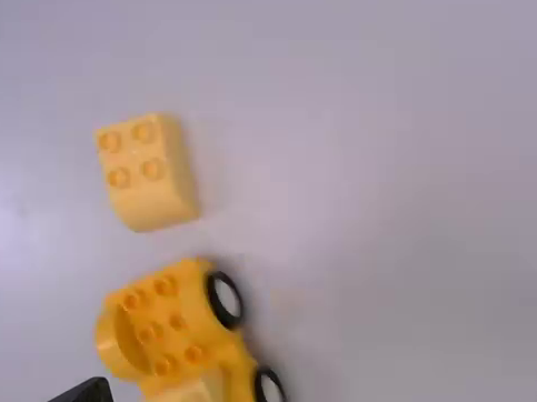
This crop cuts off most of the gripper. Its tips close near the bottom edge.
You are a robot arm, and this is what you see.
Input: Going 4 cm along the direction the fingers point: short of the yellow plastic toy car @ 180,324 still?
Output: Yes
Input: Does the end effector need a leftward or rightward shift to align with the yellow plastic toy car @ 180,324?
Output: Left, that's it.
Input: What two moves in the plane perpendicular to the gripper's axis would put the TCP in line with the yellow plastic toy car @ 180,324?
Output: The gripper should go 6.3 cm left and 4.2 cm down.
